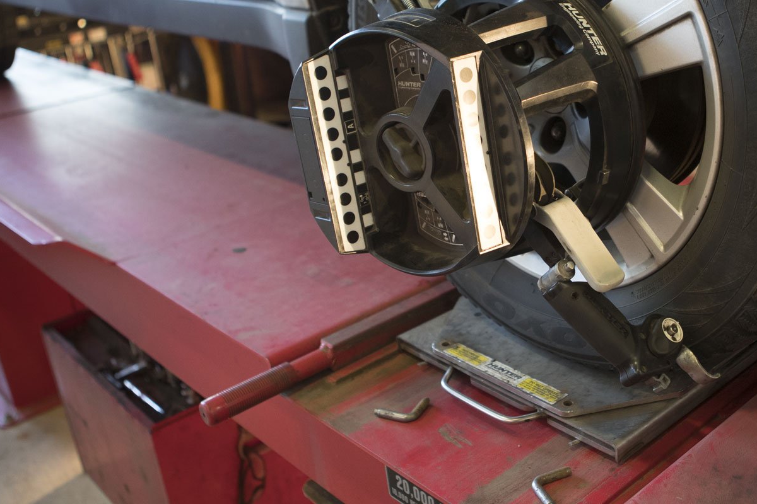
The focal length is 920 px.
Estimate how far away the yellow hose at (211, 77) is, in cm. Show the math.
Opposite edges: (201, 37), (221, 110)
Physical size ~ 40.3 cm
Size in the image = sqrt((221 - 201)**2 + (110 - 37)**2) = 76 px
Depth = focal length * physical size / size in the image = 920 * 40.3 / 76 = 487.8 cm
